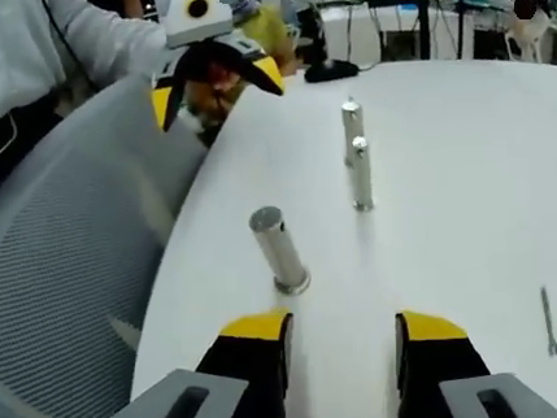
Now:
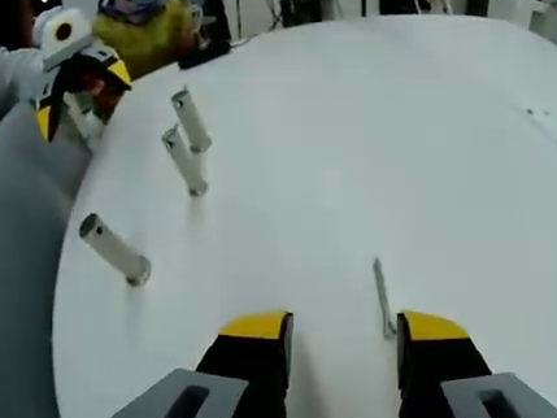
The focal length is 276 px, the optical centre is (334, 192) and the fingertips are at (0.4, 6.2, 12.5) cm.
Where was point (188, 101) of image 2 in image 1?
[359, 115]
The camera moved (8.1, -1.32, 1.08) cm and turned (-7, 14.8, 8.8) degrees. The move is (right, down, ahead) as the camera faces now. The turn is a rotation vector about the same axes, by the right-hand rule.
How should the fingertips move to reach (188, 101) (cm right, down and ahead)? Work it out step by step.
In image 1: (359, 115)
Lens distortion: too large to triangulate
Depth ≈ 21.9 cm
Right of the camera ≈ -13.5 cm
Down from the camera ≈ -8.4 cm
Offset = (right, down, depth) - fingertips = (-13.5, -8.4, 21.9) - (0.4, 6.2, 12.5) = (-13.9, -14.6, 9.4) cm
Would the fingertips close on that exact spot? no
